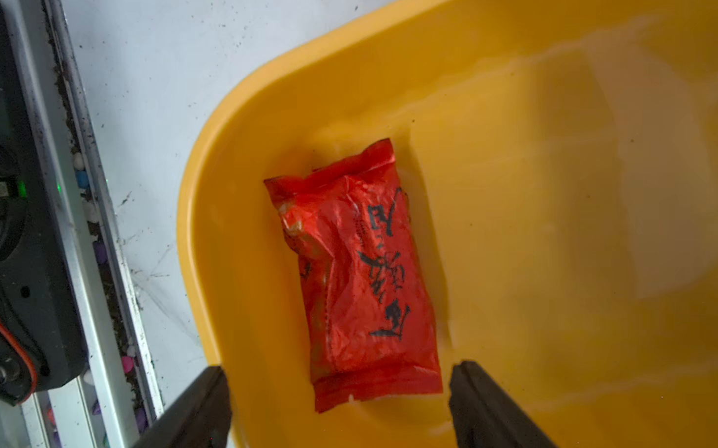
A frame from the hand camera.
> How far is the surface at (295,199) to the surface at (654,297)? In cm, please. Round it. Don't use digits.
fifteen centimetres
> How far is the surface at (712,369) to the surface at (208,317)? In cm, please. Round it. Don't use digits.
twenty centimetres
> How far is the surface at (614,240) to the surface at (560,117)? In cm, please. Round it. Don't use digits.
five centimetres
